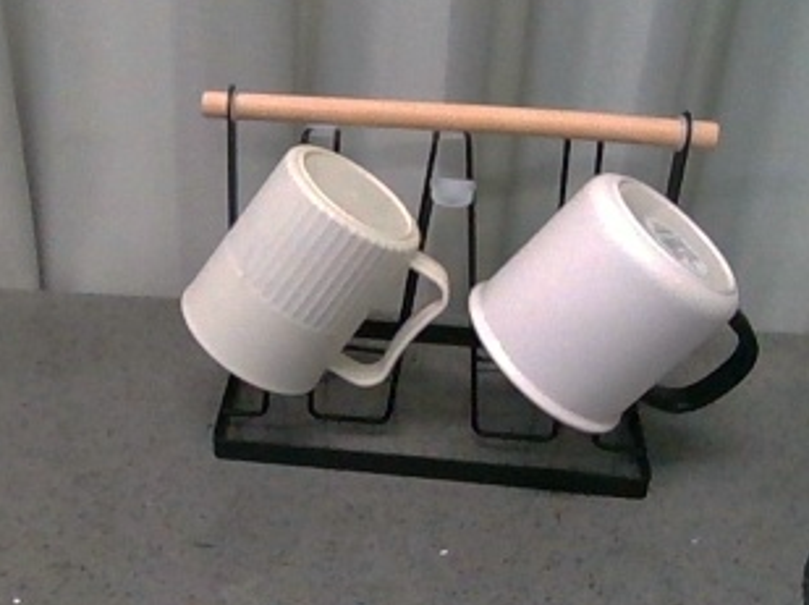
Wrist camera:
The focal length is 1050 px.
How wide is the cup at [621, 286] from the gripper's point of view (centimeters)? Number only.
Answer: 10.8
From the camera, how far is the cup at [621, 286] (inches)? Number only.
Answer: 17.4
